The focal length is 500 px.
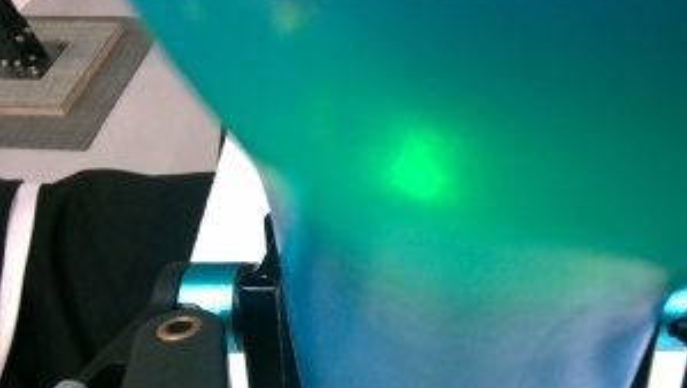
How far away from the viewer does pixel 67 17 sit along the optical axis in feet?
6.325

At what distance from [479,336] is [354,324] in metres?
0.016

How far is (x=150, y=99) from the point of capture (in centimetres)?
153.7

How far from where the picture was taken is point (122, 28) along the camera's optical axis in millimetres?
1848

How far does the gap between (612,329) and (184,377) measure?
53 mm

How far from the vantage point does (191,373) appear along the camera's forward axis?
6.2 cm

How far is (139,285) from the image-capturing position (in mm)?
338

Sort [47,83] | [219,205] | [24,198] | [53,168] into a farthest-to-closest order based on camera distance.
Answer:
[47,83] > [53,168] > [24,198] > [219,205]

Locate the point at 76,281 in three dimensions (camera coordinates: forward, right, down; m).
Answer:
(0.335, -0.173, 0.057)

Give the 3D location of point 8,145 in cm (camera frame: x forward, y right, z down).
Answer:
(144.7, -92.8, -13.3)

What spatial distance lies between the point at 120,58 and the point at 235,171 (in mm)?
1660

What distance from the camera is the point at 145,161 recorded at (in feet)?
4.433

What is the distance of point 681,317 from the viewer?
7.5cm

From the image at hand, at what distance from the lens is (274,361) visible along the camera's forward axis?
0.087m

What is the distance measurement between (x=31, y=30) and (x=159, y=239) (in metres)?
1.778

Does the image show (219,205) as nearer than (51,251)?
Yes

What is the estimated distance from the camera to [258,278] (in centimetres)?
8.6

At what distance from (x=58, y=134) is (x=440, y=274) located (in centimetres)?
163.5

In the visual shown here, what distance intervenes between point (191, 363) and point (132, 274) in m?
0.305

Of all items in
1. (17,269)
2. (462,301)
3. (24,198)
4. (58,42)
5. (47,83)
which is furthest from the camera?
(58,42)

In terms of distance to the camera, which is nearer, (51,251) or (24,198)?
(51,251)

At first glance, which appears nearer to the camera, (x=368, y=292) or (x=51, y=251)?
(x=368, y=292)

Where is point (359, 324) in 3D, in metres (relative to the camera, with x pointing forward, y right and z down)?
(0.064, 0.002, 0.017)
